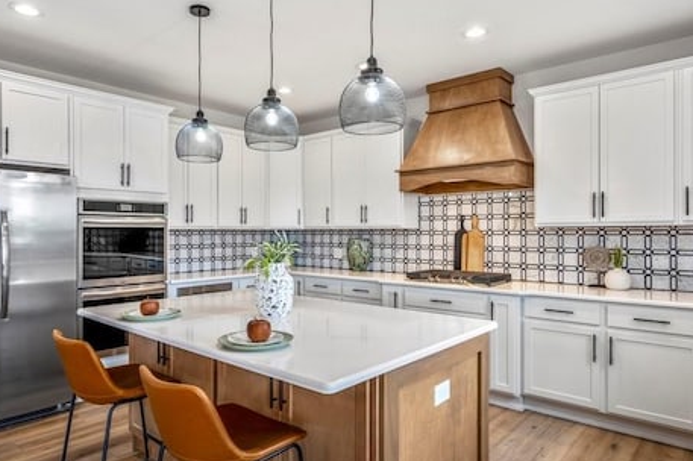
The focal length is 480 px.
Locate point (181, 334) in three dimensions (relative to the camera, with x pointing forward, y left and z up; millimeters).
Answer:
(2069, 738, -462)

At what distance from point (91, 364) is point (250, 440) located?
2.88 feet

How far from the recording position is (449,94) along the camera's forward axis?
14.0 ft

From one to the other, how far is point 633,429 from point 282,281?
2.65 meters

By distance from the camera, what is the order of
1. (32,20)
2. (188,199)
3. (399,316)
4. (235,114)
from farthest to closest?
(235,114) > (188,199) > (32,20) > (399,316)

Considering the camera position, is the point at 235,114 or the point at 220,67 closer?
the point at 220,67

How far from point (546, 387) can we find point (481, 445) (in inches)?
61.3

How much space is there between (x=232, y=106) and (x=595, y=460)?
4524mm

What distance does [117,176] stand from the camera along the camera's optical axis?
390 centimetres

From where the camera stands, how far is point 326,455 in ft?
5.99

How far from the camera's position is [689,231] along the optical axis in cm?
354

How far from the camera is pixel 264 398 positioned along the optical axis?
2.07 metres

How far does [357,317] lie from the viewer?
8.13 ft

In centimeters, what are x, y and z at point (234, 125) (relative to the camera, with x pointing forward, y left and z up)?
(561, 135, 125)

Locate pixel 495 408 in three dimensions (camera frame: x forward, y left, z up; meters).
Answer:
(3.76, -1.14, -1.39)

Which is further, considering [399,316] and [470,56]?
[470,56]

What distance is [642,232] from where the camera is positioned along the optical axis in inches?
146

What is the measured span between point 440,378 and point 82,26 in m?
3.09

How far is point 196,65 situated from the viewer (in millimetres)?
3884

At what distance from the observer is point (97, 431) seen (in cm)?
312

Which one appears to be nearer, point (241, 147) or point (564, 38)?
point (564, 38)

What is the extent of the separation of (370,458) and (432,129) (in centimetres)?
325

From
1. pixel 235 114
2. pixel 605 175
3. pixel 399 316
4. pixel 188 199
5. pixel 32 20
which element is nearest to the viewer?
pixel 399 316
